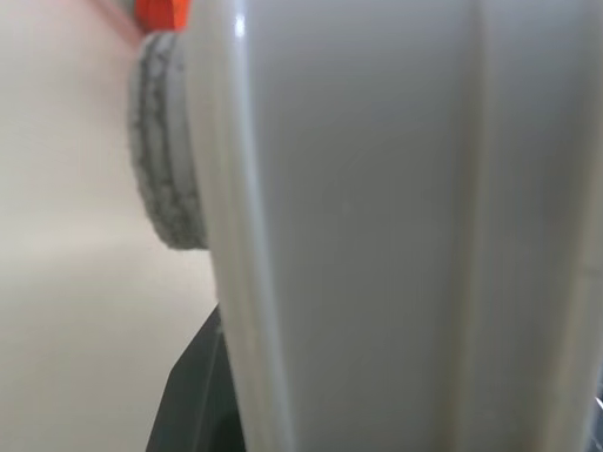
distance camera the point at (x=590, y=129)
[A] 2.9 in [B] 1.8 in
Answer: B
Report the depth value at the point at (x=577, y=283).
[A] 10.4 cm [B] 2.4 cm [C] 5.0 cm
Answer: C
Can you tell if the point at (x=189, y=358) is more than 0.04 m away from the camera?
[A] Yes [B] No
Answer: A
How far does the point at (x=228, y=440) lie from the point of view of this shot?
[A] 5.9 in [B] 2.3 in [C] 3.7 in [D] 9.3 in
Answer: B
